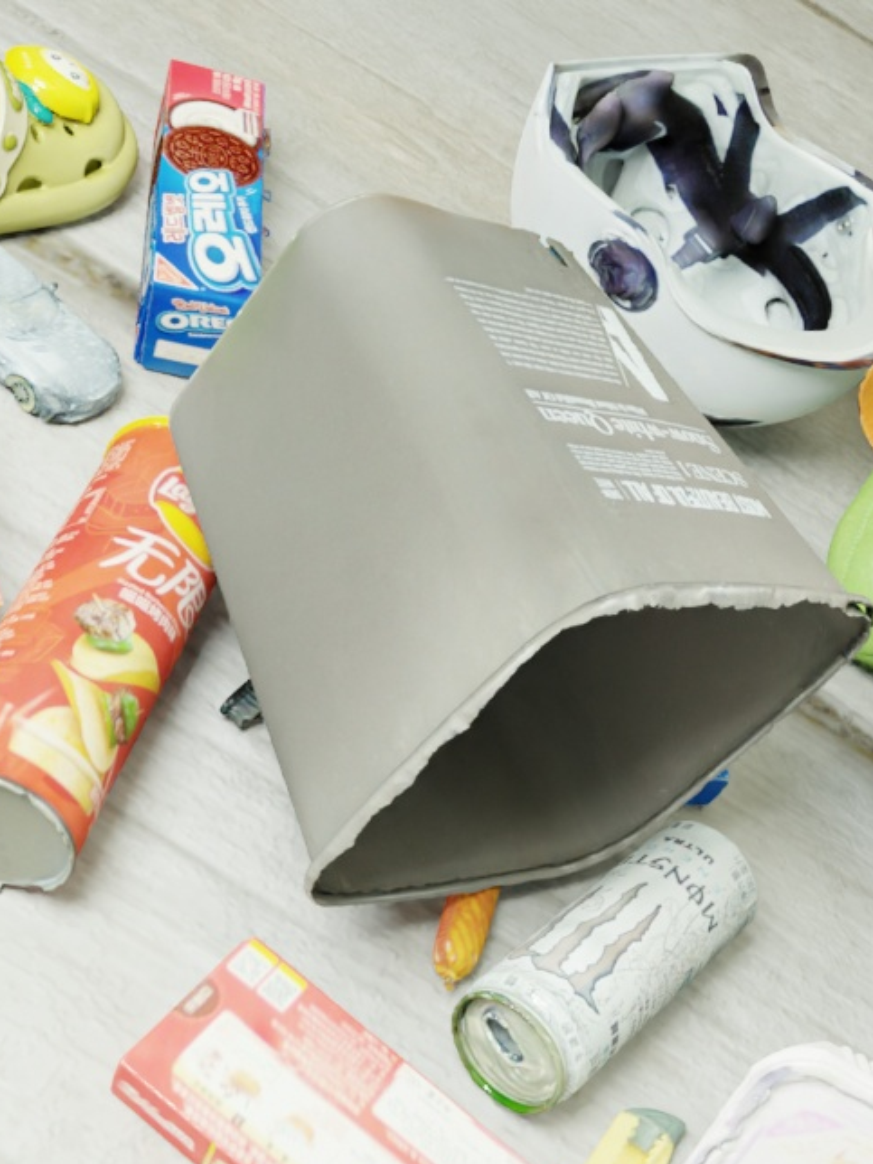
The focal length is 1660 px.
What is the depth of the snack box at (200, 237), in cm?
88.7
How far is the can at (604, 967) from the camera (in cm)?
68.8
